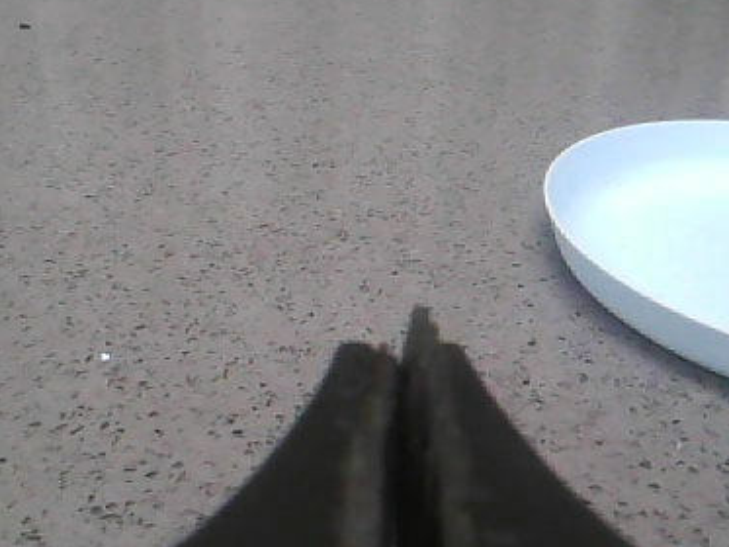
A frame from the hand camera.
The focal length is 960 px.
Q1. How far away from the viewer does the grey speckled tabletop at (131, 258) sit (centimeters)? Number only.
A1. 31.5

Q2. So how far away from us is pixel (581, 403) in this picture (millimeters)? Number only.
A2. 255

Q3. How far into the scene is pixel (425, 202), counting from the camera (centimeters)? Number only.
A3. 36.1

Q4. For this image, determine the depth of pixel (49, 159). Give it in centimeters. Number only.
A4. 38.3

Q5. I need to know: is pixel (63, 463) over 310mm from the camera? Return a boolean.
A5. false

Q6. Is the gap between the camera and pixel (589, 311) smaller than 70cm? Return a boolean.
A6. true

